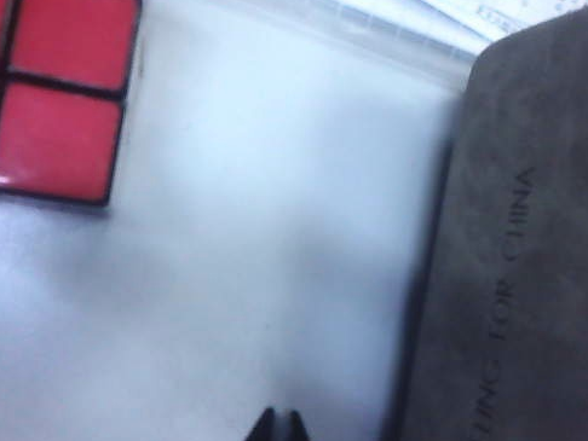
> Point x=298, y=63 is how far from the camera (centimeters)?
About 16.4 cm.
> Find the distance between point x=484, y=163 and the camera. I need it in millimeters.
About 142 mm.
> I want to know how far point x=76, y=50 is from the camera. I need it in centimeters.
About 9.5 cm.
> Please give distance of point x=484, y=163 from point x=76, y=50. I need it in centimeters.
About 10.0 cm.
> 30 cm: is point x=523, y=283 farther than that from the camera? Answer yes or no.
No.
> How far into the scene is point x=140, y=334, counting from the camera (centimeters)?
About 15.3 cm.
